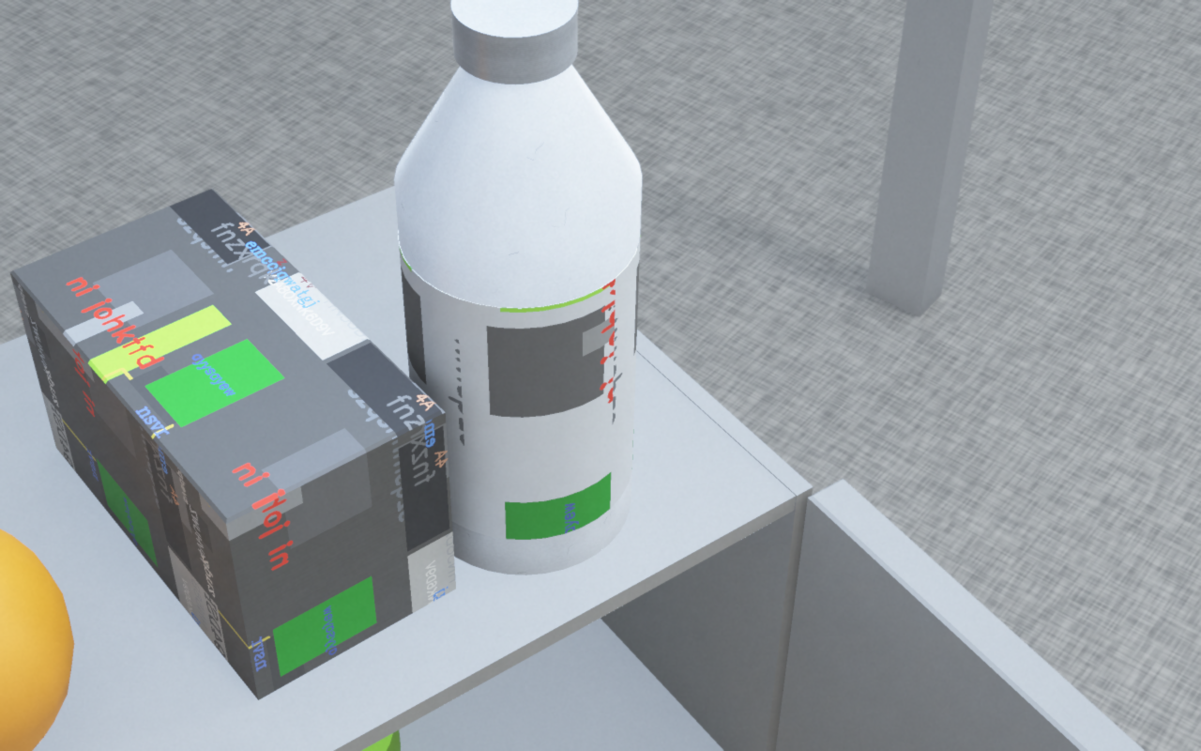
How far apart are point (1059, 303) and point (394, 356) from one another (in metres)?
1.99

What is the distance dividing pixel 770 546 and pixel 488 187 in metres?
0.18

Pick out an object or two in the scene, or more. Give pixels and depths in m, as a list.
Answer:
- bottle (524, 290): 0.457 m

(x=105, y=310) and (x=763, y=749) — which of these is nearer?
(x=105, y=310)

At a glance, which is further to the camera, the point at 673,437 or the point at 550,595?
the point at 673,437

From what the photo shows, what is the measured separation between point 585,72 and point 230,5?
1.981ft

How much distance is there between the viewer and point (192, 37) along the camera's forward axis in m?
2.92

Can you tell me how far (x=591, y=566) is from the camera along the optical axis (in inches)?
20.91

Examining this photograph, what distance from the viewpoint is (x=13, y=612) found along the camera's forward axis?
444 mm

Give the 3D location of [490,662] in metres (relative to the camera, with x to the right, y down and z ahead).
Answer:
(-0.030, 0.078, 0.505)

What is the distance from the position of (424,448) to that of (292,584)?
0.05m

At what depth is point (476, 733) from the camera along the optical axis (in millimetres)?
671

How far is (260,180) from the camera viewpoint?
2641 millimetres

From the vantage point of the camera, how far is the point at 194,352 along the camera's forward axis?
1.612ft

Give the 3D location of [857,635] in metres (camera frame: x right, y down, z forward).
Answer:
(0.078, 0.079, 0.561)

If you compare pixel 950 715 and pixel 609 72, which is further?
pixel 609 72

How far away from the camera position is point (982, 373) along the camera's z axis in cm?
235.9

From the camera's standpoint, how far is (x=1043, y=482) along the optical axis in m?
2.22
